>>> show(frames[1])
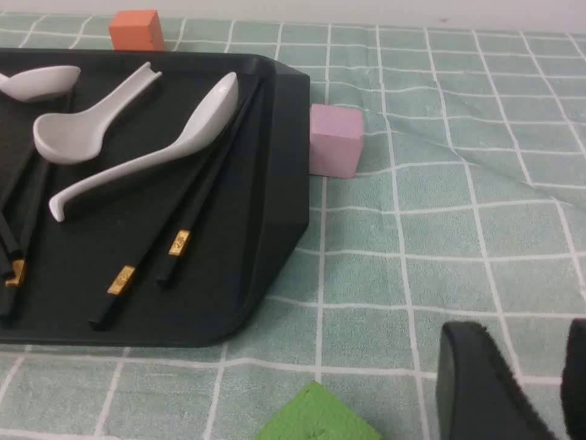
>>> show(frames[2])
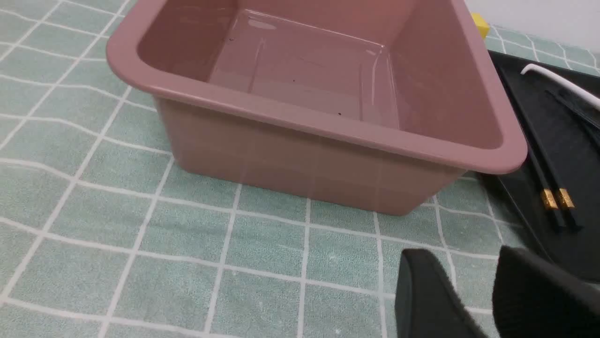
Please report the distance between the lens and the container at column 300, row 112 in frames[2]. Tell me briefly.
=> Approximately 20 centimetres.
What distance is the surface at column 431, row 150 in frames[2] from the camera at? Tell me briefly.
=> I'd estimate 21 centimetres.
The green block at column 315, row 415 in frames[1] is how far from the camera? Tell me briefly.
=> It's about 23 centimetres away.
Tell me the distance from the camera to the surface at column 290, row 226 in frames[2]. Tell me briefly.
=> 26 centimetres from the camera.
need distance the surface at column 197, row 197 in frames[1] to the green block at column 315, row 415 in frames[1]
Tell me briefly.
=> approx 18 centimetres
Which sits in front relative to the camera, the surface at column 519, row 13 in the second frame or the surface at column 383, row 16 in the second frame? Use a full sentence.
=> The nearer one is the surface at column 383, row 16 in the second frame.
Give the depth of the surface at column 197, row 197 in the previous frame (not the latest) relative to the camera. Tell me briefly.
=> It's about 36 centimetres away.
